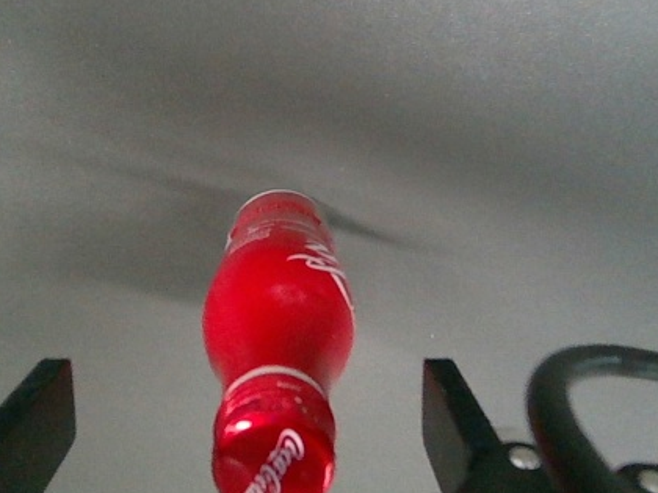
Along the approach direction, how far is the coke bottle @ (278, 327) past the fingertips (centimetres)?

1.0 centimetres

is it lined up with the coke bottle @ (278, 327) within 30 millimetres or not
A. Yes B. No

A.

